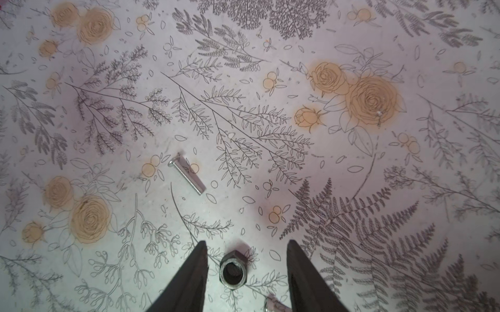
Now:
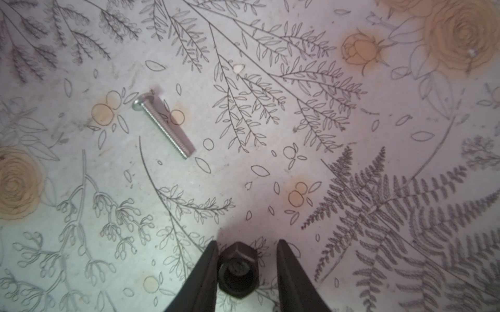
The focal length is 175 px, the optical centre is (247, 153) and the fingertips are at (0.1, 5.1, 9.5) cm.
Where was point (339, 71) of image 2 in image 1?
[295, 131]
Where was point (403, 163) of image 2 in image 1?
[345, 188]
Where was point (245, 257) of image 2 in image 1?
[239, 260]
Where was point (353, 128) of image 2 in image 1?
[307, 167]
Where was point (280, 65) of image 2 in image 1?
[257, 131]
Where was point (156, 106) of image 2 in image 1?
[181, 162]
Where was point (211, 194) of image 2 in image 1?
[217, 218]
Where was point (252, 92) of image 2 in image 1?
[240, 149]
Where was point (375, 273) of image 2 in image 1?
[336, 270]
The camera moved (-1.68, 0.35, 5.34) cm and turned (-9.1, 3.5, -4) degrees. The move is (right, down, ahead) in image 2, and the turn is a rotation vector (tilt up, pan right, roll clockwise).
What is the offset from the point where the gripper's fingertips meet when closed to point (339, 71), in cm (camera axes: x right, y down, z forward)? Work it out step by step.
Same point in image 1: (295, 131)
Lens distortion: small
Corrected for the turn = (295, 131) rotated by (9.1, -3.5, 4) degrees = (287, 106)
Shift in x = 287 − 339 = -52 px
Pixels from centre = 287 − 247 = 40 px
Depth = (focal length × move right − pixels from centre × move ahead) ÷ shift = (175 × (-1.68) − 40 × 5.34) ÷ (-52) = (-294 − 213.6) ÷ (-52) = -507.6 ÷ (-52) = 9.8 cm
Right of the camera ≈ 5.2 cm
Down from the camera ≈ -4.2 cm
From the fingertips = (right, down, depth) − fingertips = (5.2, -4.2, 9.8) − (0.1, 5.1, 9.5) = (5.1, -9.3, 0.3) cm
Would closing now pinch that exact spot? no
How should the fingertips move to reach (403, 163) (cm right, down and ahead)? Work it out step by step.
Same point in image 1: (345, 188)
Lens distortion: small
Corrected for the turn = (345, 188) rotated by (9.1, -3.5, 4) degrees = (328, 165)
Shift in x = 328 − 403 = -75 px
Pixels from centre = 328 − 247 = 81 px
Depth = (focal length × move right − pixels from centre × move ahead) ÷ shift = (175 × (-1.68) − 81 × 5.34) ÷ (-75) = (-294 − 432.54) ÷ (-75) = -726.54 ÷ (-75) = 9.7 cm
Right of the camera = (x − centre x) × depth ÷ focal length = (403 − 247) × 9.7 ÷ 175 = 8.6 cm
Down from the camera = (y − centre y) × depth ÷ focal length = (163 − 153) × 9.7 ÷ 175 = 0.6 cm
From the fingertips = (right, down, depth) − fingertips = (8.6, 0.6, 9.7) − (0.1, 5.1, 9.5) = (8.5, -4.5, 0.2) cm
Would closing now pinch that exact spot? no
